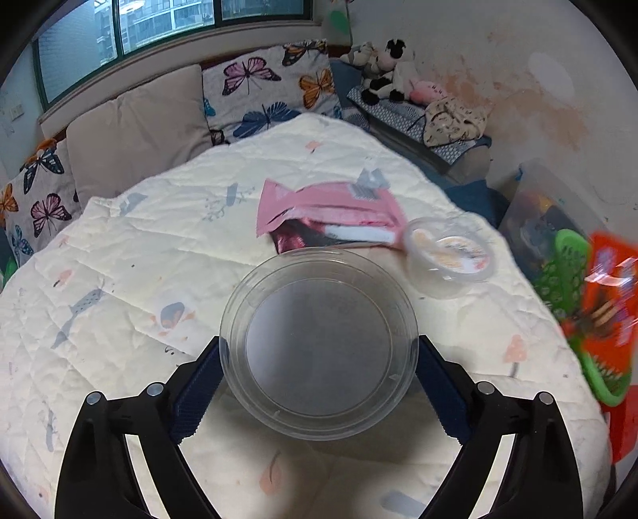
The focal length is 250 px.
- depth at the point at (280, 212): 15.7 centimeters.
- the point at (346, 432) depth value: 9.4 centimeters.
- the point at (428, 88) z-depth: 72.8 centimeters.
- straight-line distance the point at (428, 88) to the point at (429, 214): 93.6 centimeters.
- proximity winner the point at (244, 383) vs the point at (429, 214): The point at (244, 383).
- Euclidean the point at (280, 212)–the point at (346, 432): 13.4 centimeters.
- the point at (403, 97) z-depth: 80.2 centimeters.
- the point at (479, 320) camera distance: 14.7 centimeters.
